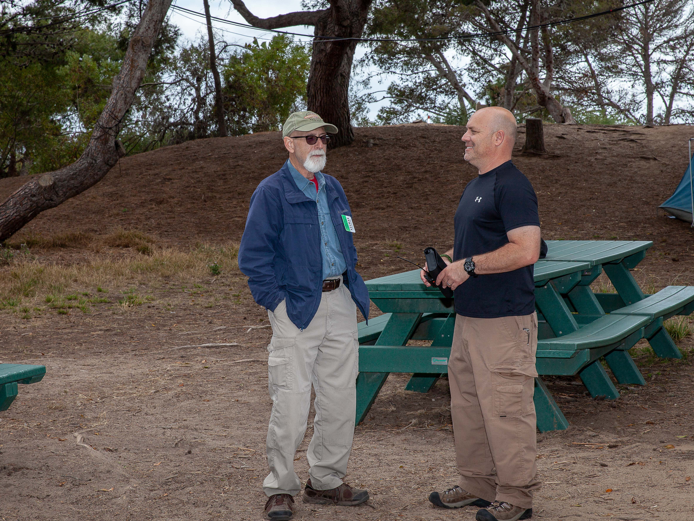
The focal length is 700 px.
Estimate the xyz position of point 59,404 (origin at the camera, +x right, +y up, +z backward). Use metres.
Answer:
(-2.10, -1.05, -5.09)

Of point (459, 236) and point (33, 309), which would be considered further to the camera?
point (33, 309)

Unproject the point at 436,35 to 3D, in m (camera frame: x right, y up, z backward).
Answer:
(3.14, 7.91, -24.88)

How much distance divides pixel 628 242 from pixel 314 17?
13.5 meters

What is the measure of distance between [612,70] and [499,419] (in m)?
33.0

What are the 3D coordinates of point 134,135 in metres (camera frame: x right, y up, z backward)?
(-10.90, 6.43, -35.85)

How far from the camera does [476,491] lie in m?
3.37

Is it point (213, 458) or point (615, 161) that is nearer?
point (213, 458)

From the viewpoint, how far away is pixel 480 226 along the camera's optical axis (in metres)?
3.18

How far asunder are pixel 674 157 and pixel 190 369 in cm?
1534

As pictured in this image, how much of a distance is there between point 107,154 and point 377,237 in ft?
18.7

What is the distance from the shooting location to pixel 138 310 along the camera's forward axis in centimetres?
852

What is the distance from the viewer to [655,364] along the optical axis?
233 inches

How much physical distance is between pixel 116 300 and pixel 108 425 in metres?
4.56

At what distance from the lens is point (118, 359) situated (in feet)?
21.4

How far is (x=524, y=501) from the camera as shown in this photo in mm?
3156

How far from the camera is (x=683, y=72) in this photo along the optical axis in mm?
32334

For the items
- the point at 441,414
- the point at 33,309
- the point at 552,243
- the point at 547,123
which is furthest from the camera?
the point at 547,123

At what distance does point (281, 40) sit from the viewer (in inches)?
1455

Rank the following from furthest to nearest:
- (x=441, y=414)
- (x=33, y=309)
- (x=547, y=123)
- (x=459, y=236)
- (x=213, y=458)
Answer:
1. (x=547, y=123)
2. (x=33, y=309)
3. (x=441, y=414)
4. (x=213, y=458)
5. (x=459, y=236)

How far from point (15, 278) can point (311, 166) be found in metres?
7.76

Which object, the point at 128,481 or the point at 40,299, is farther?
the point at 40,299

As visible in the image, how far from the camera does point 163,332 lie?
25.0 ft
